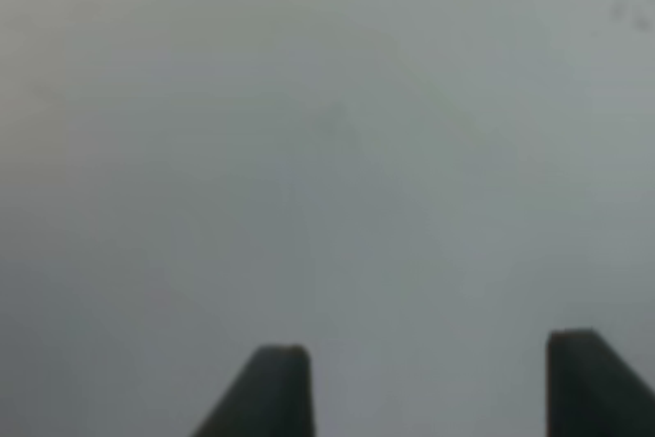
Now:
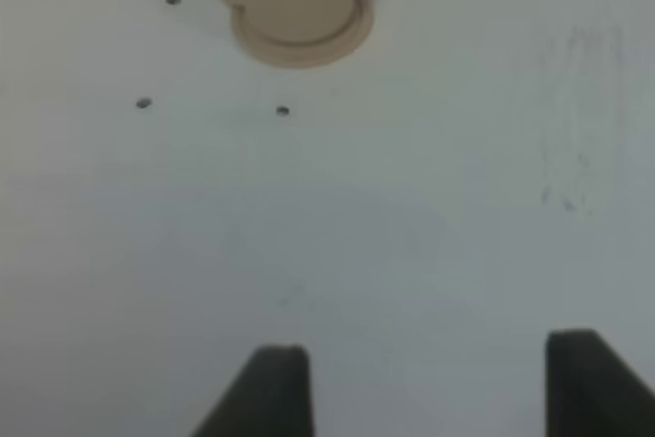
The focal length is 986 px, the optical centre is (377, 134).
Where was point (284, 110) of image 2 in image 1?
out of view
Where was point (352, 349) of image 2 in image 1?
[398, 178]
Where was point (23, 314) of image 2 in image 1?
[50, 126]
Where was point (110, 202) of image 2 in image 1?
[140, 5]
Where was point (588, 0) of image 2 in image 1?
out of view
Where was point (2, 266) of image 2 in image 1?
[26, 73]
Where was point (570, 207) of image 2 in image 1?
[650, 26]
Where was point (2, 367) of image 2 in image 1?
[29, 181]
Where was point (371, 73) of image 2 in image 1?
out of view
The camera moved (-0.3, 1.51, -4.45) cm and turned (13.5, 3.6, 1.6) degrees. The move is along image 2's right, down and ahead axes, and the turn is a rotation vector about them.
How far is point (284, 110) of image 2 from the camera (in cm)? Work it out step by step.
Same point in image 1: out of view, so can't triangulate
Estimated depth ≈ 47.7 cm
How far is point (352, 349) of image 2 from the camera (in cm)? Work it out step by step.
Same point in image 1: (398, 178)
Lens distortion: small
Without the rotation = (398, 178) rotated by (-13.5, -3.6, -1.6) degrees = (340, 418)
Parallax in y = 418 − 349 = 69 px
Pixels from centre = 418 − 134 = 284 px
Depth = (focal length × move down − pixels from centre × move ahead) ÷ parallax = (986 × 1.51 − 284 × (-4.45)) ÷ 69 = (1488.86 − (-1263.8)) ÷ 69 = 2752.66 ÷ 69 = 39.9 cm
